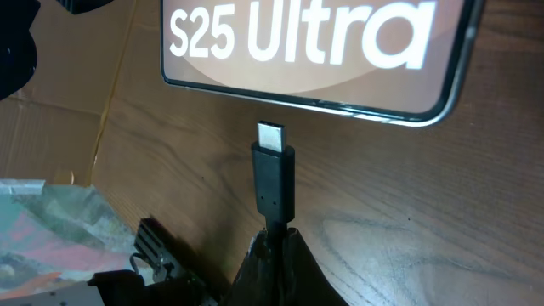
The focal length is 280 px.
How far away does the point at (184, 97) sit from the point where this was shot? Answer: Around 20.9 inches.
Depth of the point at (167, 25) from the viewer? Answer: Around 2.9 inches.
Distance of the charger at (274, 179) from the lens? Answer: Around 3.5 inches.
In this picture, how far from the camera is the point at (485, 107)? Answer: Around 9.4 inches.
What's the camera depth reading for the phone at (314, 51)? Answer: Around 2.2 inches.
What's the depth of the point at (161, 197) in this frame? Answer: Around 21.5 inches.
